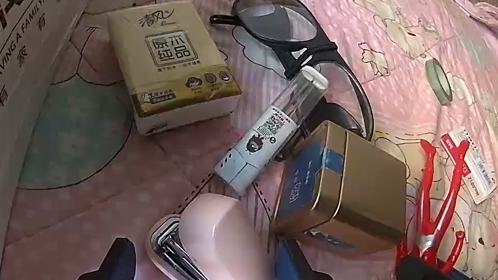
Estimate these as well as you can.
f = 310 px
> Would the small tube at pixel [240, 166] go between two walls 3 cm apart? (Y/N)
Y
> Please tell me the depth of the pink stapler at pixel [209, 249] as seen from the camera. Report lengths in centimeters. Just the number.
11
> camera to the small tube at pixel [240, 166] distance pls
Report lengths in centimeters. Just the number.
15
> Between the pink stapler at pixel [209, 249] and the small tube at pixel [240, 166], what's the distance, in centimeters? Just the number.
5
